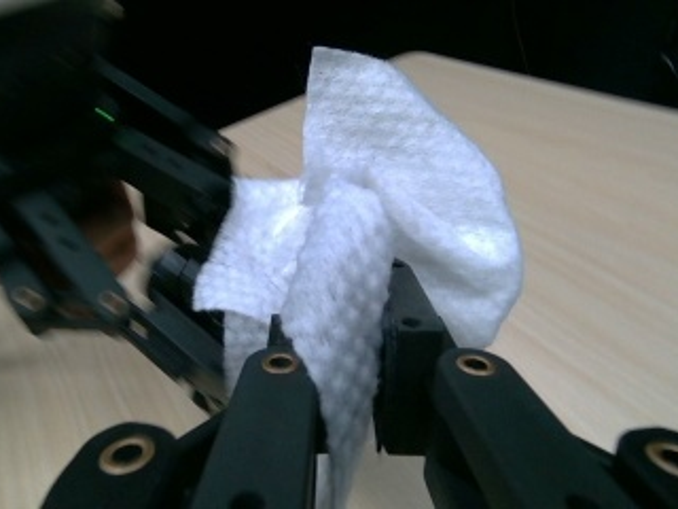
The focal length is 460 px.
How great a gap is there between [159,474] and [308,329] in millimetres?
34

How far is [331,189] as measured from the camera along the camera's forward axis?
9.5 centimetres

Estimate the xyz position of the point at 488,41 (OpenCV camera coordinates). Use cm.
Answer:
(42.5, -61.1, 135.0)

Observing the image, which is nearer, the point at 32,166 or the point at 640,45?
the point at 32,166

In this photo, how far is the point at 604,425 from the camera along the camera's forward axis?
22.7 cm

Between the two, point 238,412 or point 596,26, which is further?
point 596,26

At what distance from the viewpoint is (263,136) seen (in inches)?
19.91

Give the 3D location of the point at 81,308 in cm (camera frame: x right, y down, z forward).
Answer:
(-7.7, 1.6, 13.2)

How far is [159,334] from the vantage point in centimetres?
13.1

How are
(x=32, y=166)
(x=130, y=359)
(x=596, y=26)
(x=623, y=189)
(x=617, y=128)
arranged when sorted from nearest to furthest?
1. (x=32, y=166)
2. (x=130, y=359)
3. (x=623, y=189)
4. (x=617, y=128)
5. (x=596, y=26)

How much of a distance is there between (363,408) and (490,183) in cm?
5.2

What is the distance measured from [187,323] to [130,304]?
0.058 feet

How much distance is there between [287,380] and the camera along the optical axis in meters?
0.066

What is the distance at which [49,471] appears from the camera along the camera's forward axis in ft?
0.759

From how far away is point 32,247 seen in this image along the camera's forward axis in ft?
0.449

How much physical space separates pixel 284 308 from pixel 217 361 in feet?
0.188

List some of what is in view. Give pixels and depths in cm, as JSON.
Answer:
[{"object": "crumpled white wipe", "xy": [386, 223], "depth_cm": 8.9}, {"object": "wooden table", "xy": [643, 213], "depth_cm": 34.0}]

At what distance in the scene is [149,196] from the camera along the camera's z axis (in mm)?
177
